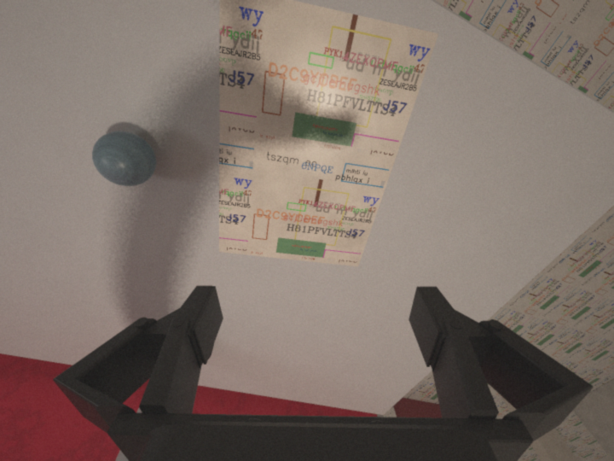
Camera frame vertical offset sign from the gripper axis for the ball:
Up.
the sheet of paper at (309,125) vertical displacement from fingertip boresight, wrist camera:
4.7 centimetres up.
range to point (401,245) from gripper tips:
30.0 centimetres.
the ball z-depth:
26.5 centimetres.
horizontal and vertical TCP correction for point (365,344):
10.4 centimetres to the right; 35.6 centimetres down.
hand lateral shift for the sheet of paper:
0.6 centimetres to the left.
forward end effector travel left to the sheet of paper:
22.6 centimetres.
